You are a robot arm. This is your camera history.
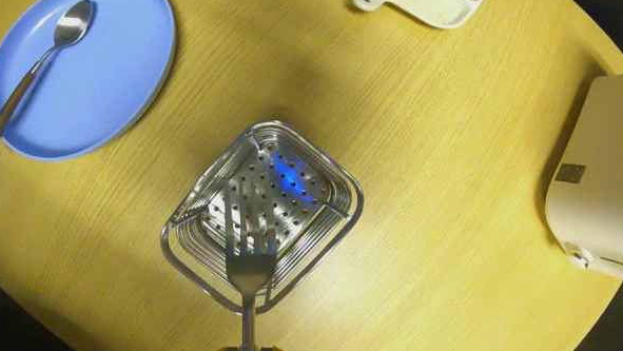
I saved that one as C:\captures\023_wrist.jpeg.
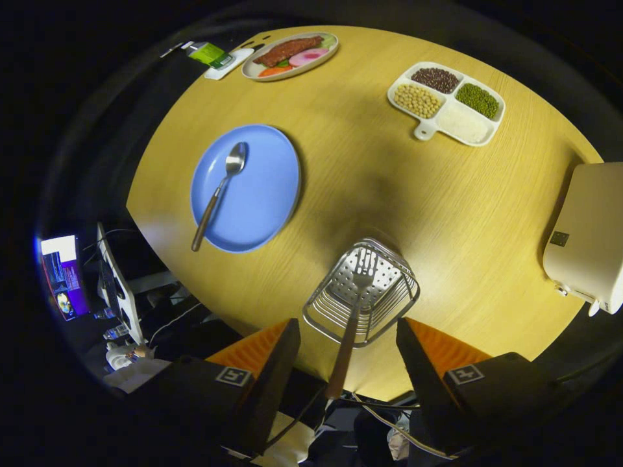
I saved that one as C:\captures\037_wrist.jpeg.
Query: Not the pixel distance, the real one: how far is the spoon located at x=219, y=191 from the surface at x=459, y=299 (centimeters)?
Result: 38.8
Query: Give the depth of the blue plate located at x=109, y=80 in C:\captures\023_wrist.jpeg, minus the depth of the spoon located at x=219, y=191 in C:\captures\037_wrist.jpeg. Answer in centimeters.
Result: -5.1
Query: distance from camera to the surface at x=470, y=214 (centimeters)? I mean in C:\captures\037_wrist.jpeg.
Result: 21.0
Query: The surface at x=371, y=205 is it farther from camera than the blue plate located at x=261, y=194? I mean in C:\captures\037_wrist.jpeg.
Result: Nope
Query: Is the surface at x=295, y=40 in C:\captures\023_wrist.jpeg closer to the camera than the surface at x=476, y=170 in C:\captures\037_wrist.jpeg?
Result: Nope
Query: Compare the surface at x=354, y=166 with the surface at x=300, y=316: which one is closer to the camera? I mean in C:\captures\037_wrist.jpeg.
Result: surface at x=354, y=166
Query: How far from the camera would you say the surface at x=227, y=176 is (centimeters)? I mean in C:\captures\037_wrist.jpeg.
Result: 30.4
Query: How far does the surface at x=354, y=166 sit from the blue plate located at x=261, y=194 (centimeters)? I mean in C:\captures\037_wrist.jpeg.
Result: 13.4
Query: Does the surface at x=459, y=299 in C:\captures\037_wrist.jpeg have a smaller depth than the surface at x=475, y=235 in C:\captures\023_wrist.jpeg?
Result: Yep
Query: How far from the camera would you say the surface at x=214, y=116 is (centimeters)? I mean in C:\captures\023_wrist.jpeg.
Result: 26.5
